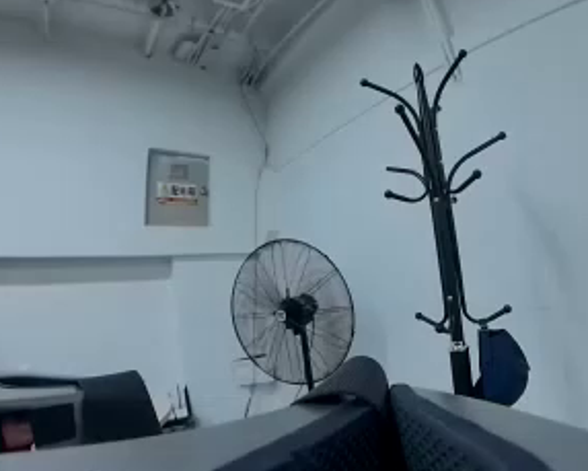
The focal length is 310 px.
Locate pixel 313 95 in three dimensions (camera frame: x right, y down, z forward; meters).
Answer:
(0.114, -1.075, 2.311)

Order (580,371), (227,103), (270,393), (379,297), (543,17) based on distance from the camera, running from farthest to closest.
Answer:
(227,103), (270,393), (379,297), (543,17), (580,371)

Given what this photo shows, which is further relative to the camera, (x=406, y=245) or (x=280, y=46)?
(x=280, y=46)

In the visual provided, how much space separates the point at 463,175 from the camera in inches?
49.54

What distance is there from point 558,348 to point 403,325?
78.0 centimetres

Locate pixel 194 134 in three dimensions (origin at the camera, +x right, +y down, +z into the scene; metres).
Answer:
(-0.860, -0.833, 2.636)

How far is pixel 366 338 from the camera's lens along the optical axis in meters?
1.76

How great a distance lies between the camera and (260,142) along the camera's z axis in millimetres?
2903

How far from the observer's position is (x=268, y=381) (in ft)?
8.24

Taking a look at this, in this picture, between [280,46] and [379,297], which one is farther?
[280,46]

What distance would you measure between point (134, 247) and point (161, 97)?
1252 mm

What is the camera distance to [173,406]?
7.000 feet

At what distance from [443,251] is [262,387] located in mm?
2217

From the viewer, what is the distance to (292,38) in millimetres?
2459

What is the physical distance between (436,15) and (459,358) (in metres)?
1.72

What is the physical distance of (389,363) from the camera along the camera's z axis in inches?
63.31

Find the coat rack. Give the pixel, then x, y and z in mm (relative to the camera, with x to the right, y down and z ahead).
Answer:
[443,210], at (380, -65, 740)

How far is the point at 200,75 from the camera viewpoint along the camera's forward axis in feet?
9.05
